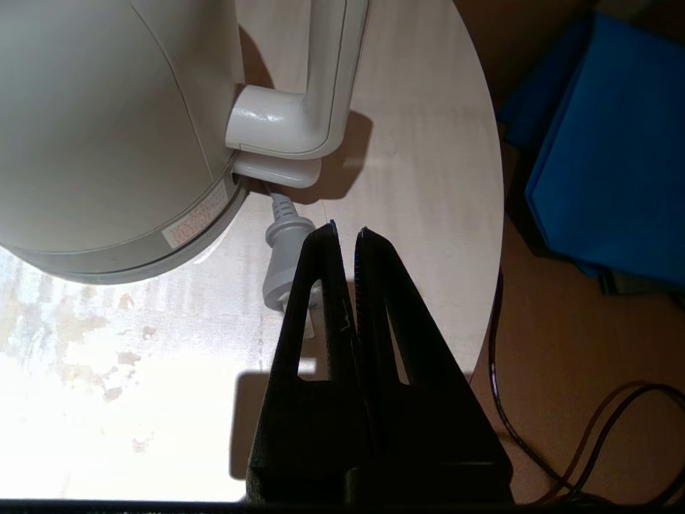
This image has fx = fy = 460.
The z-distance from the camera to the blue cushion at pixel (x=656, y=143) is 50.4 cm.
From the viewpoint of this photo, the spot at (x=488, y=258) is 24.6 cm away.
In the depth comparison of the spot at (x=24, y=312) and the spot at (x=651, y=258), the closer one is the spot at (x=24, y=312).
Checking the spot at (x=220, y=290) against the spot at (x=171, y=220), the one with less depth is the spot at (x=171, y=220).
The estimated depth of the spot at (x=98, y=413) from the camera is 20.1 cm.
